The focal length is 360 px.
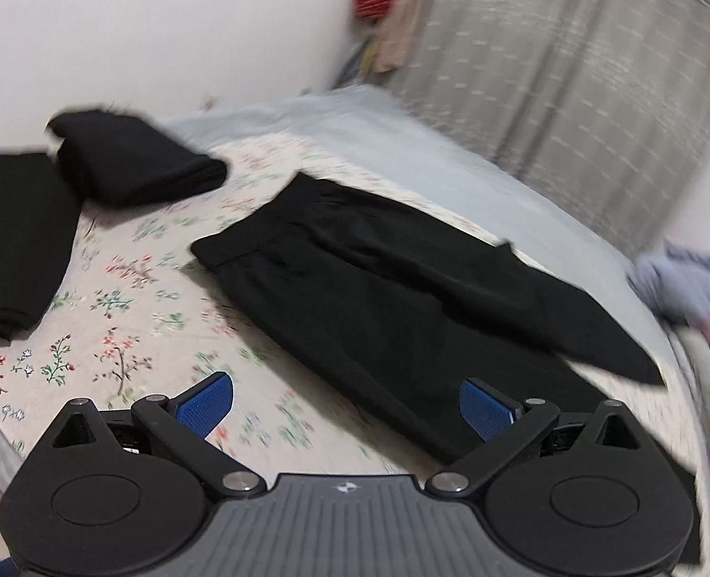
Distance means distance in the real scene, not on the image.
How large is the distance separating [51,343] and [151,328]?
3.89 inches

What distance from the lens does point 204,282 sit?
0.35m

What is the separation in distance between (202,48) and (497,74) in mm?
1705

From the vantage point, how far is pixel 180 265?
1.147 feet

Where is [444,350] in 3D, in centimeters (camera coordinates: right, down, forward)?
(10.4, 7.2, 39.8)

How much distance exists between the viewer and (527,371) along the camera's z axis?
427 millimetres

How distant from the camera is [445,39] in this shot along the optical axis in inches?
71.32

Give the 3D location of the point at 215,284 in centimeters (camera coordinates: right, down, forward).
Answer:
(-14.6, -0.5, 35.3)

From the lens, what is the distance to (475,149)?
2109mm

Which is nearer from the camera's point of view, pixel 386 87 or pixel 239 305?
pixel 239 305

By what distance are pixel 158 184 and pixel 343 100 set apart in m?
0.95

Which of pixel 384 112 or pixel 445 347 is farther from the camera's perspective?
pixel 384 112

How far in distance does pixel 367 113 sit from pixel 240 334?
3.456ft

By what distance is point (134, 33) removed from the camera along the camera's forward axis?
0.78 m

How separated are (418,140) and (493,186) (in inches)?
11.73

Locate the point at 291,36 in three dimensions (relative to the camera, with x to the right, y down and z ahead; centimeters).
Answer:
(-31.8, -130.7, 147.7)

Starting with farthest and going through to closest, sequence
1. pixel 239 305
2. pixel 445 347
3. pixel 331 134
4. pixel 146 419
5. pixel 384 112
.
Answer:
pixel 384 112, pixel 331 134, pixel 445 347, pixel 239 305, pixel 146 419

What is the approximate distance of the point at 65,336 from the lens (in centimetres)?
22.6

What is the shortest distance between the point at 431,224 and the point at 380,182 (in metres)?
0.15

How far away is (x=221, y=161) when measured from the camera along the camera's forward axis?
0.47 m

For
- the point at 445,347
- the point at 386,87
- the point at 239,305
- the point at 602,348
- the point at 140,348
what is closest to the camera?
the point at 140,348

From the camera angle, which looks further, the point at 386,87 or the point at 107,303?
the point at 386,87

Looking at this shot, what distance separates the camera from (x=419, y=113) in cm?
213.8
